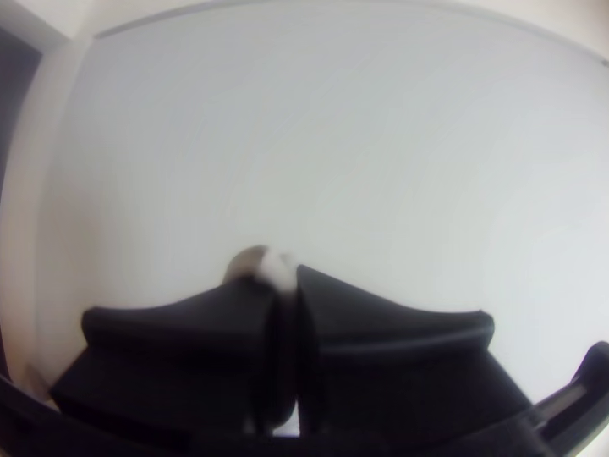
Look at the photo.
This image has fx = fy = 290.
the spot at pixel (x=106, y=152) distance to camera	64.3 cm
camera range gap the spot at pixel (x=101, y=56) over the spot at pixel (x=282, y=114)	14.2 cm
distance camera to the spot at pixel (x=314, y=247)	52.9 cm
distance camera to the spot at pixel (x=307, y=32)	54.8 cm
